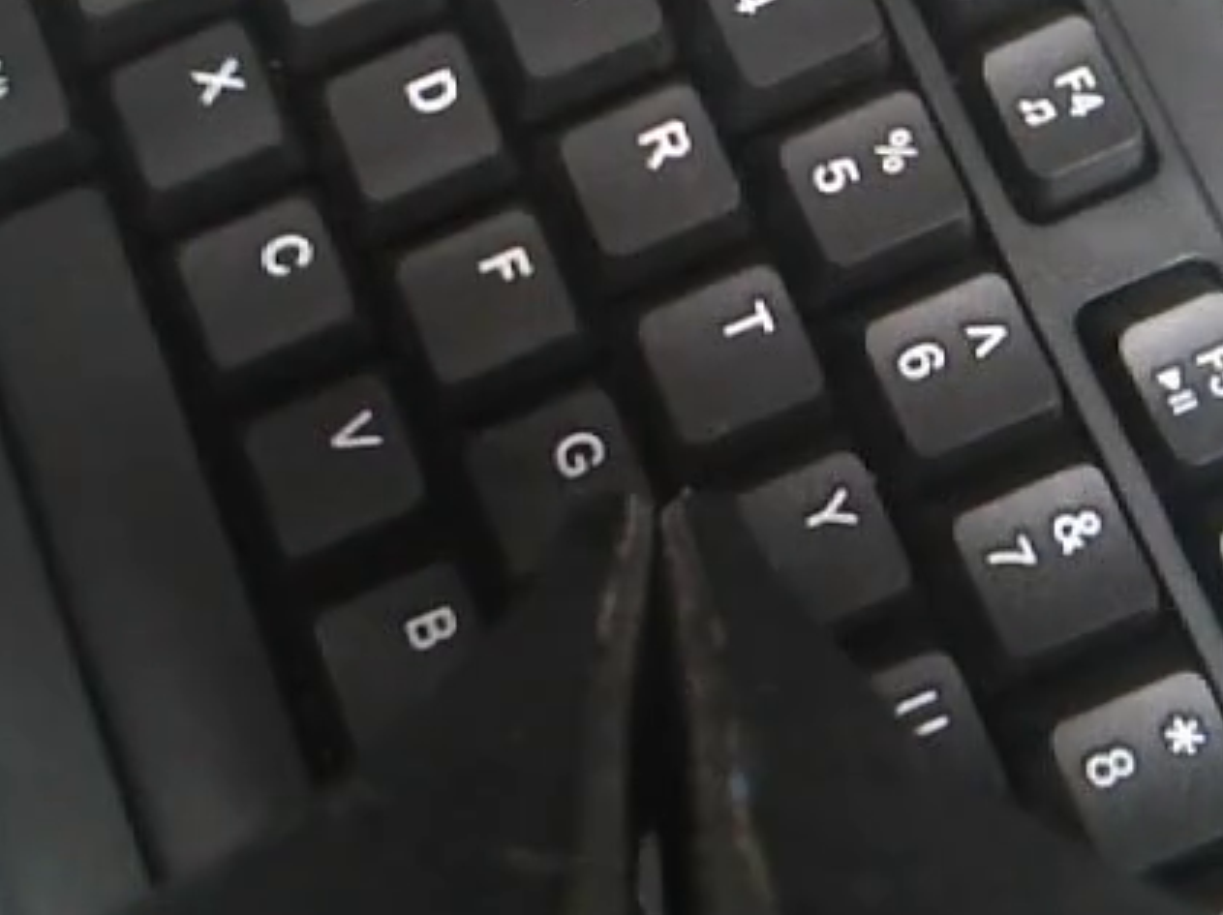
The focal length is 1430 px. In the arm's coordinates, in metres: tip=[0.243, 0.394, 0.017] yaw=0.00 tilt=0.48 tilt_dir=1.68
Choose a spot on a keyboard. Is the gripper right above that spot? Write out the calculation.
Keyboard: pixel (396, 100)
Going straight down, the gripper lands at: (658, 658)
Error right in the picture ~ -0.026 m
Error up in the picture ~ 0.052 m
Picture right, in the arm's axes = (cos(yaw), sin(yaw)) = (cos(0.00), sin(0.00)) = (1.000, 0.000)
Picture up, in the arm's axes = (-sin(yaw), cos(yaw)) = (0.000, 1.000)
Move = error right * picture right + error up * picture up = -0.026 * (1.000, 0.000) + 0.052 * (0.000, 1.000) = (-0.026, 0.052) m
New position = tip + move = (0.243, 0.394) + (-0.026, 0.052) = (0.217, 0.446) m
Length of the move = sqrt((-0.026)**2 + 0.052**2) = 0.058 m
Lined up (within 0.02 m)? 0.058 >= 0.02, so no
